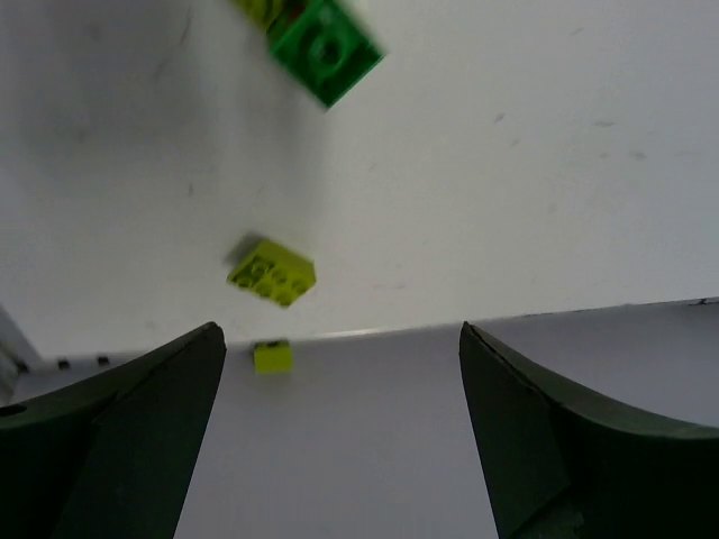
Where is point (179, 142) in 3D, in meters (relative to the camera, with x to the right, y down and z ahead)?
(-0.092, -0.068, 0.223)

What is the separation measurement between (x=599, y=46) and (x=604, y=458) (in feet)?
0.741

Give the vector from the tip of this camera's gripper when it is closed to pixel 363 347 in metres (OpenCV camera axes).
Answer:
(0.009, 0.048, 0.251)

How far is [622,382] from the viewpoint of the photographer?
41.9 centimetres

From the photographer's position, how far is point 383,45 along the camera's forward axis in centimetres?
20.1

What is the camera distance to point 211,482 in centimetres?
32.4

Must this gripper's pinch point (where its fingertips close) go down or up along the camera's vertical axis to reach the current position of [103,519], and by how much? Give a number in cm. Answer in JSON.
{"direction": "down", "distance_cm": 2.8}

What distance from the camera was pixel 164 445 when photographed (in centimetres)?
10.3

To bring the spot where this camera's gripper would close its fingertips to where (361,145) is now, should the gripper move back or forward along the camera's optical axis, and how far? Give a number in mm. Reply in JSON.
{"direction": "forward", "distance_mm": 91}

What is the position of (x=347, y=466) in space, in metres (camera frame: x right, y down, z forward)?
(-0.010, 0.148, 0.342)

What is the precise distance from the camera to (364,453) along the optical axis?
350mm

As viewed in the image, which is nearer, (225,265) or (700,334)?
(225,265)

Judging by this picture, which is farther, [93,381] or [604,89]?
[604,89]

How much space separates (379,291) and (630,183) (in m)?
0.192

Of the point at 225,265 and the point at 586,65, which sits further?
the point at 225,265

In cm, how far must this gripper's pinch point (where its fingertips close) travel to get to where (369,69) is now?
9.9

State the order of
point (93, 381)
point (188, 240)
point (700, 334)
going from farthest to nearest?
1. point (700, 334)
2. point (188, 240)
3. point (93, 381)

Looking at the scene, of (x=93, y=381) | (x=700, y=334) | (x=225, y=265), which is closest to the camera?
(x=93, y=381)

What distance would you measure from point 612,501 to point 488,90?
21.1 cm

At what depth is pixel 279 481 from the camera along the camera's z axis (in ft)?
1.083

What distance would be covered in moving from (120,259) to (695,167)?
0.385 meters

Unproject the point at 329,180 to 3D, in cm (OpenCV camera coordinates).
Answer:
(-1.8, -5.6, 25.6)

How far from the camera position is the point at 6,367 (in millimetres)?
354

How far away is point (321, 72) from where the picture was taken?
0.171 metres

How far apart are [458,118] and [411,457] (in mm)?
258

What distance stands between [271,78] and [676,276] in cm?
40.0

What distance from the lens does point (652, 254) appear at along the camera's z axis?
0.368m
